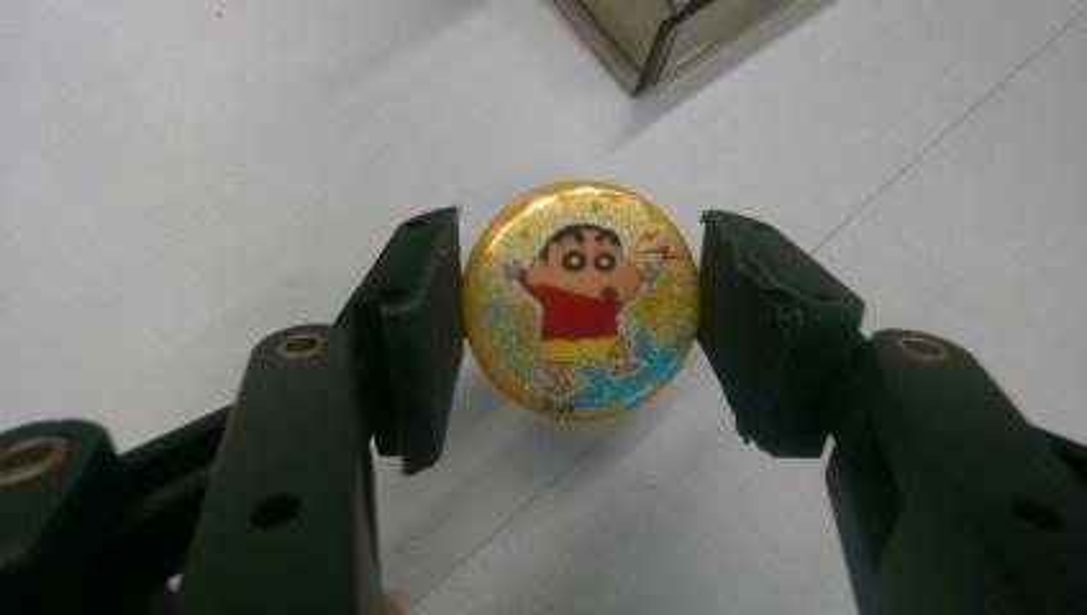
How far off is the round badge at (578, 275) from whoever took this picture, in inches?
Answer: 4in
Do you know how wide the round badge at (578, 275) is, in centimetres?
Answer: 5cm
